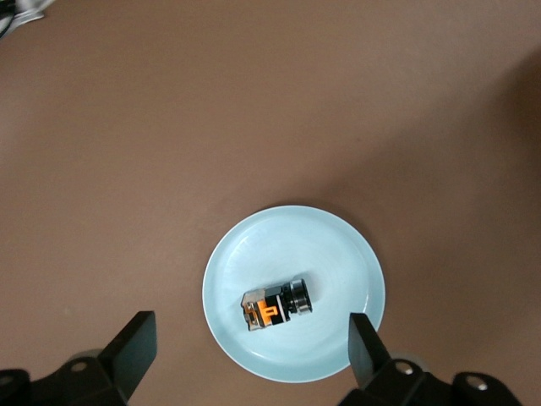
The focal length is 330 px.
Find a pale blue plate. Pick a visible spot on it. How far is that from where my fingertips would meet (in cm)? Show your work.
Where the fingertips would meet: pixel (252, 330), depth ~ 16.4 cm
Pale blue plate: pixel (282, 244), depth ~ 34.0 cm
Ahead = object depth - fingertip depth = 34.0 - 16.4 = 17.6 cm
Right of the fingertips ~ 2.0 cm
Down from the fingertips ~ -2.3 cm
Distance = sqrt(ahead**2 + right**2 + down**2) = sqrt(17.6**2 + 2.0**2 + (-2.3)**2) = 17.9 cm
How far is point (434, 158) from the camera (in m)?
0.34
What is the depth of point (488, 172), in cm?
33.4
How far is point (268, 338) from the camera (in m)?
0.35
